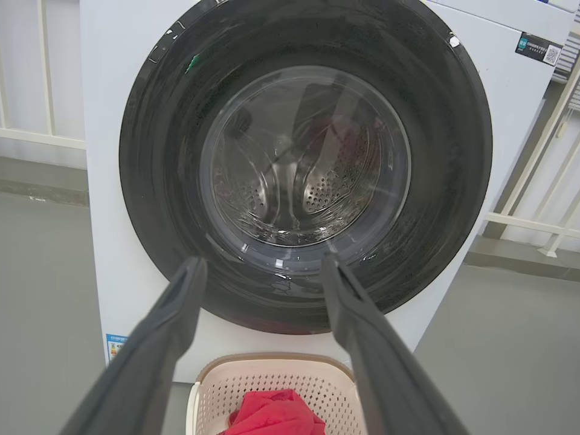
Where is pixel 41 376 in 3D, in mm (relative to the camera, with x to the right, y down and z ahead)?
(-410, 265, 452)

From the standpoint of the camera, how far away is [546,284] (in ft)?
3.52

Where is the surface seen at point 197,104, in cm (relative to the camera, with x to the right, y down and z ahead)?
(-10.4, -12.8, 32.4)

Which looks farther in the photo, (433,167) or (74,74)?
(74,74)

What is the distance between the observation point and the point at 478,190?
0.38 metres

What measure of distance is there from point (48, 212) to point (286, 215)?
2.838ft

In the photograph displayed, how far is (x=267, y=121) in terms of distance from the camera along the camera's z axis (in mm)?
373

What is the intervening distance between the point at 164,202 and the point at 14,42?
951 millimetres

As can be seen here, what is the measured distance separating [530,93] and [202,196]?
0.44m

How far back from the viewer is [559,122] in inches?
38.11

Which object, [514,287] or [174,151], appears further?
[514,287]

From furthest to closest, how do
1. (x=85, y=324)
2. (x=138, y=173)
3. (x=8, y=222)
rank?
(x=8, y=222), (x=85, y=324), (x=138, y=173)

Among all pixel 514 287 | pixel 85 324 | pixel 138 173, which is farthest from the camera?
pixel 514 287

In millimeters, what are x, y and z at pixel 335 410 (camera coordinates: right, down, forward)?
(74, 318, 492)

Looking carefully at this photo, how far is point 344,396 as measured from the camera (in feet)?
1.61

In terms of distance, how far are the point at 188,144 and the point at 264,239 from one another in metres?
0.18

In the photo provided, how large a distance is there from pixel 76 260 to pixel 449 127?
847 mm

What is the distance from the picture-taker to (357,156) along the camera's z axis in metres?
0.40

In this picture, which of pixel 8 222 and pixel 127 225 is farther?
pixel 8 222

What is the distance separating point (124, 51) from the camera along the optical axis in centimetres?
30.4

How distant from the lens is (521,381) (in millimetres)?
739

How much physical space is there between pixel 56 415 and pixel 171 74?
516 mm

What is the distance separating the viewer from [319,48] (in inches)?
12.41
